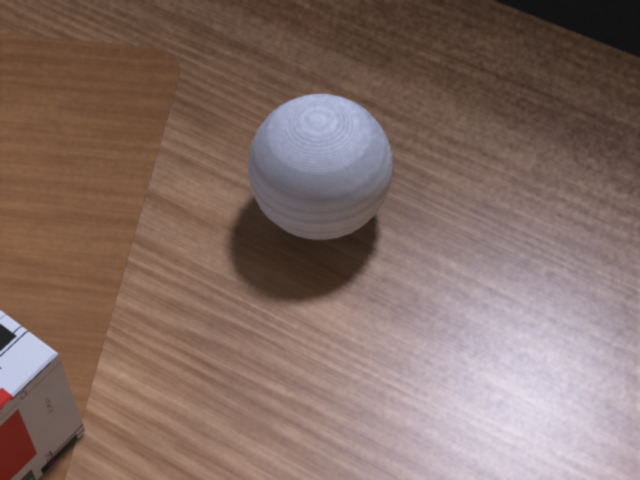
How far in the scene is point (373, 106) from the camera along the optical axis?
58.2 centimetres

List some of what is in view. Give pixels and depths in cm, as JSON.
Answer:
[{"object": "ball", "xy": [320, 166], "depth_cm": 49.8}]

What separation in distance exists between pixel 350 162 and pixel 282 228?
0.04 m

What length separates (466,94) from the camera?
0.58 m

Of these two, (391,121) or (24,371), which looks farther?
(391,121)

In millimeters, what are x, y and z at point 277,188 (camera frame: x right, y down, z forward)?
(-16, -19, 505)

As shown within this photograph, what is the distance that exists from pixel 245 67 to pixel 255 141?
0.09 m

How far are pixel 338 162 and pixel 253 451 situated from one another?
0.11 meters

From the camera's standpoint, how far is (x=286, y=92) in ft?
1.93

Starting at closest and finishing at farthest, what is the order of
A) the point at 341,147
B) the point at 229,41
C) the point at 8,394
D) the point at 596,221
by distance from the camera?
the point at 8,394 < the point at 341,147 < the point at 596,221 < the point at 229,41

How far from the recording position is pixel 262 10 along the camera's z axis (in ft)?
2.03

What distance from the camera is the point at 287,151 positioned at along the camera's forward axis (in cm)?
50.1

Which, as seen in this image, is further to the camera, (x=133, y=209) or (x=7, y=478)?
(x=133, y=209)

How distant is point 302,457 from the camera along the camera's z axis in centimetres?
48.5

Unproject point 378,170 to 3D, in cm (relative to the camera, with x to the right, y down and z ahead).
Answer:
(2.2, -2.6, 50.9)

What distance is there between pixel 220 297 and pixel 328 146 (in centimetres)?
7.6

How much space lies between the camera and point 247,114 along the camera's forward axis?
581 mm

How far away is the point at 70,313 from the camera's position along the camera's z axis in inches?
20.58
